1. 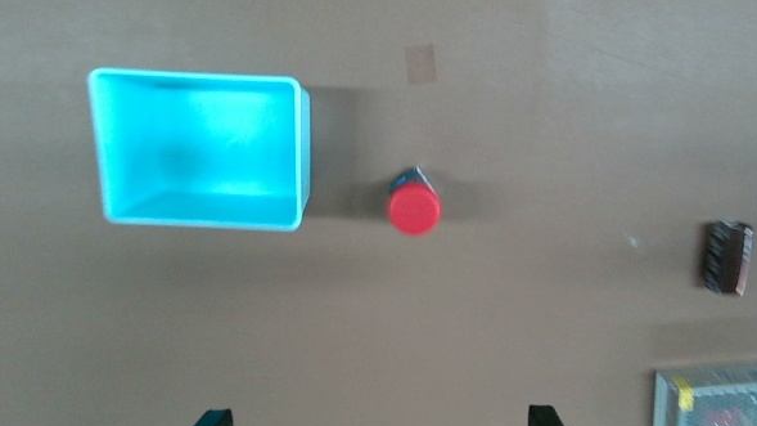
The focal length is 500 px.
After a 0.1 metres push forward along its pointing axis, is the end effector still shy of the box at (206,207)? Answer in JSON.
{"estimate": true}
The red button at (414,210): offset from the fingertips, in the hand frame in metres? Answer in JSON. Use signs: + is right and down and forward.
{"right_m": 0.009, "down_m": -0.059, "forward_m": 0.202}
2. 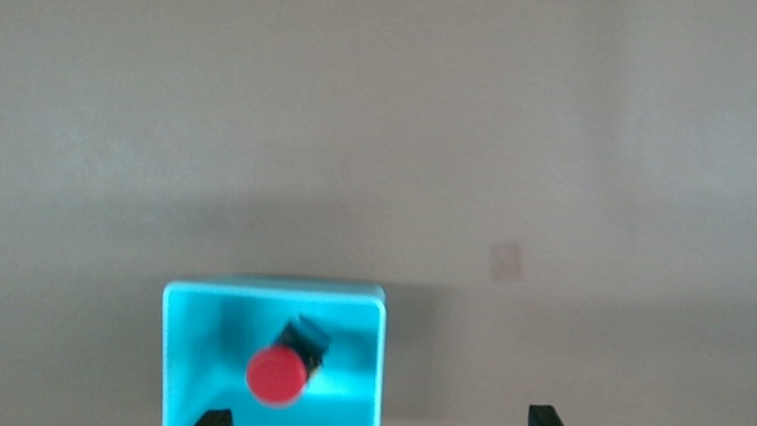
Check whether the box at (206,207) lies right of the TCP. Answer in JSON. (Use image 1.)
{"estimate": false}
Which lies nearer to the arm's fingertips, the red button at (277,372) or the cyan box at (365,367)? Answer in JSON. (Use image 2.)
{"estimate": "red button"}
